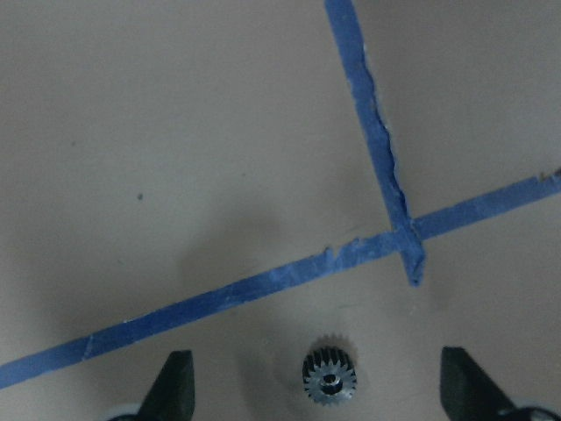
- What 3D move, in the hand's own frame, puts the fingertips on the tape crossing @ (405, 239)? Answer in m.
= 0.037 to the right; 0.045 up; 0.010 forward
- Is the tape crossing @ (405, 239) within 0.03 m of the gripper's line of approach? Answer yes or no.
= no
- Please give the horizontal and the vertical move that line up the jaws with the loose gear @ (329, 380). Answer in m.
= 0.007 to the right; 0.014 down
